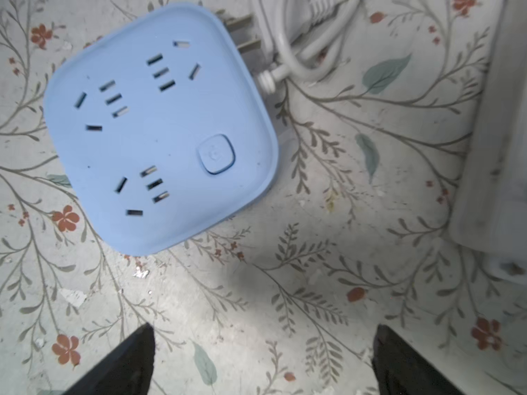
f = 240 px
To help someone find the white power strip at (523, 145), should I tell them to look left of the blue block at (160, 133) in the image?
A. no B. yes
A

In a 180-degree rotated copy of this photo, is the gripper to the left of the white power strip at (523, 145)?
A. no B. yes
A

